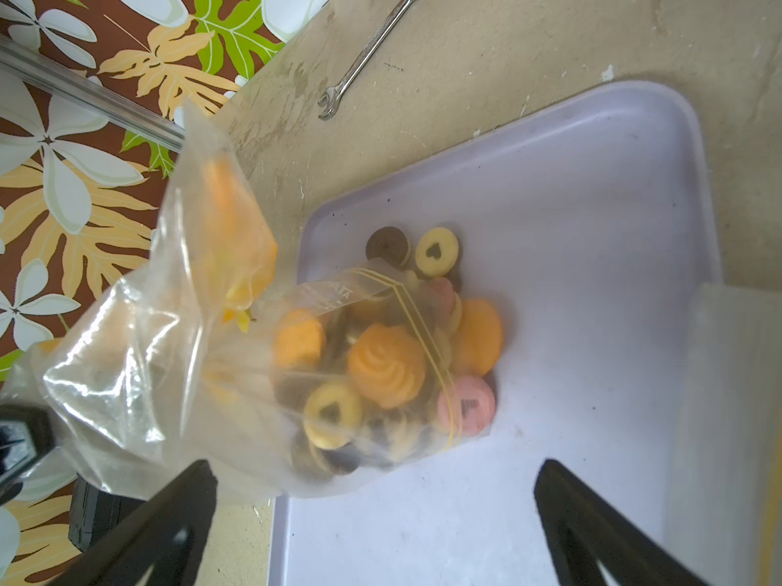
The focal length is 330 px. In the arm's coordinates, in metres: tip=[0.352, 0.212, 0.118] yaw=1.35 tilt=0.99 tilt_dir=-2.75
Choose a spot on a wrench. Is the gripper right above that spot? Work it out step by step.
Wrench: at (334, 92)
Spot straight below the gripper: (509, 444)
Offset right in the picture ≈ -0.138 m
Offset up in the picture ≈ 0.298 m
Picture right, in the arm's axes = (cos(yaw), sin(yaw)) = (cos(1.35), sin(1.35)) = (0.219, 0.976)
Picture up, in the arm's axes = (-sin(yaw), cos(yaw)) = (-0.976, 0.219)
Move = offset right × picture right + offset up × picture up = -0.138 × (0.219, 0.976) + 0.298 × (-0.976, 0.219) = (-0.321, -0.069) m
Target = tip + move = (0.352, 0.212) + (-0.321, -0.069) = (0.031, 0.143) m
Distance to move = √((-0.321)² + (-0.069)²) = 0.328 m
Lined up (within 0.02 m)? 0.328 ≥ 0.02, so no
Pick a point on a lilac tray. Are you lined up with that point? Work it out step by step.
Lilac tray: at (572, 198)
Spot straight below the gripper: (509, 444)
Offset right in the picture ≈ 0.046 m
Offset up in the picture ≈ 0.113 m
Picture right, in the arm's axes = (cos(yaw), sin(yaw)) = (cos(1.35), sin(1.35)) = (0.219, 0.976)
Picture up, in the arm's axes = (-sin(yaw), cos(yaw)) = (-0.976, 0.219)
Move = offset right × picture right + offset up × picture up = 0.046 × (0.219, 0.976) + 0.113 × (-0.976, 0.219) = (-0.100, 0.070) m
Target = tip + move = (0.352, 0.212) + (-0.100, 0.070) = (0.252, 0.282) m
Distance to move = √((-0.100)² + 0.070²) = 0.122 m
Lined up (within 0.02 m)? 0.122 ≥ 0.02, so no
